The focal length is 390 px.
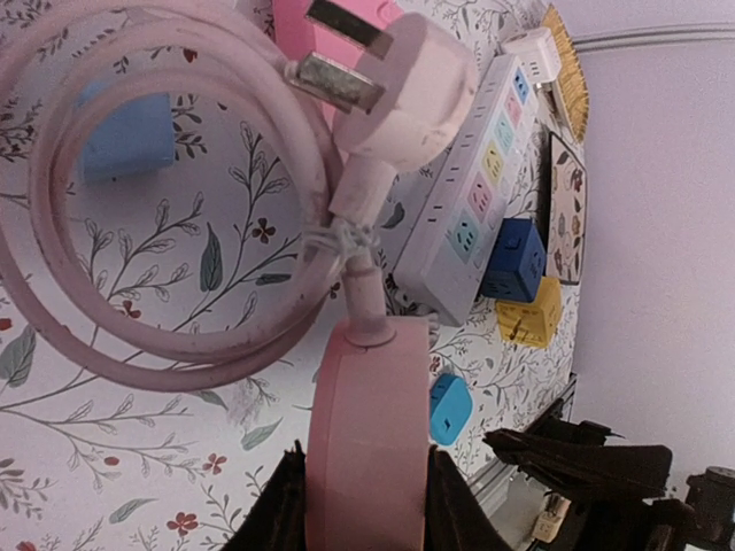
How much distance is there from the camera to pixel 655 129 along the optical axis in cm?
60.0

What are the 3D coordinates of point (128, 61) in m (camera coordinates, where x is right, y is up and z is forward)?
(-0.114, 0.101, 0.147)

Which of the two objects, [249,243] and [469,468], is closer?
[249,243]

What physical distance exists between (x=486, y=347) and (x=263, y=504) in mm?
382

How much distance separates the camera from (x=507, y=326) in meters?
0.424

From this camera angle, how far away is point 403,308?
30.4 cm

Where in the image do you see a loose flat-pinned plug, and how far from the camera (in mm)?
(402, 80), 68 mm

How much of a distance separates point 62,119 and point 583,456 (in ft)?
0.678

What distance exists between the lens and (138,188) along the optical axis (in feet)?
0.531

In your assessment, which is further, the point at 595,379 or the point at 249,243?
the point at 595,379

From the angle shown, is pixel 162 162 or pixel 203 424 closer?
pixel 162 162

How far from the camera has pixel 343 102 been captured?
0.248 feet

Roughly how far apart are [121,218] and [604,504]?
26.7 centimetres

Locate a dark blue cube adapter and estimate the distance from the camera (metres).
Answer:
[515,258], 0.326 metres

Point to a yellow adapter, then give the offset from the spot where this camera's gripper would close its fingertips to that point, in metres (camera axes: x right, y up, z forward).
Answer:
(531, 316), offset (0.179, 0.003, 0.301)

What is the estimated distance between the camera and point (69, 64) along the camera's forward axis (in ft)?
0.417

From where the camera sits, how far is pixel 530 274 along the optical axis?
0.340 m

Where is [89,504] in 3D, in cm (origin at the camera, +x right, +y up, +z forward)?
(-14.5, -12.3, 14.5)

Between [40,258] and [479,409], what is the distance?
43.7 centimetres

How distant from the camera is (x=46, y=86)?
122mm
